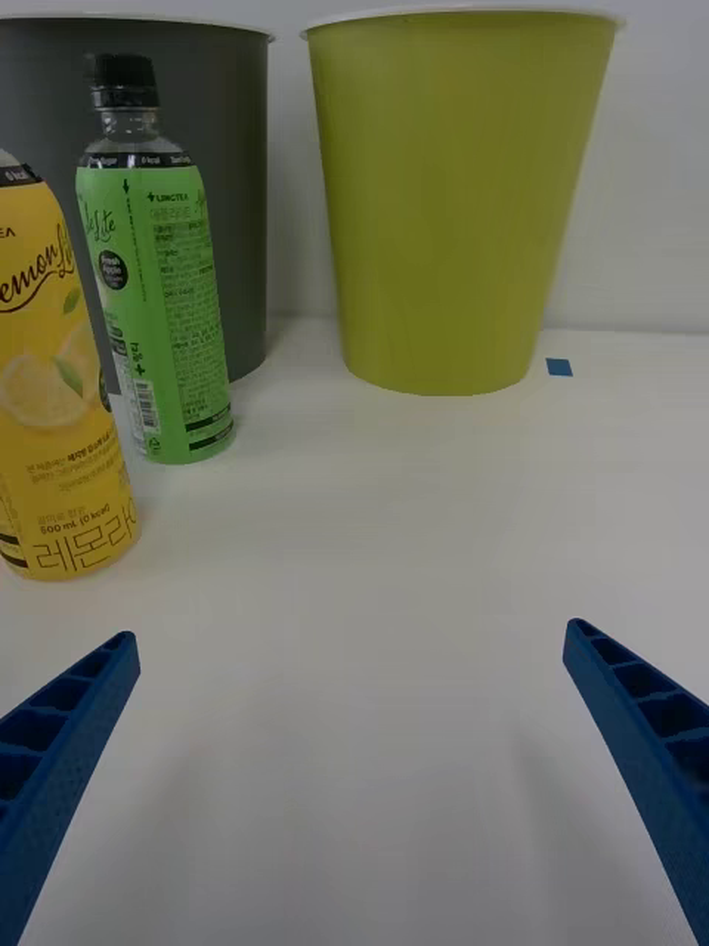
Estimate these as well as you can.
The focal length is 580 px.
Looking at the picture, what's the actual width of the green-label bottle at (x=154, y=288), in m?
0.062m.
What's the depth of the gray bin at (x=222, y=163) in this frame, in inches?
14.8in.
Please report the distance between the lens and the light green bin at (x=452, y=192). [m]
0.352m.
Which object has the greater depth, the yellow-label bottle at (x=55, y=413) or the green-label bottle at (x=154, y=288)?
The green-label bottle.
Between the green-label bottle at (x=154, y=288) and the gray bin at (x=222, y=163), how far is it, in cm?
13.5cm.
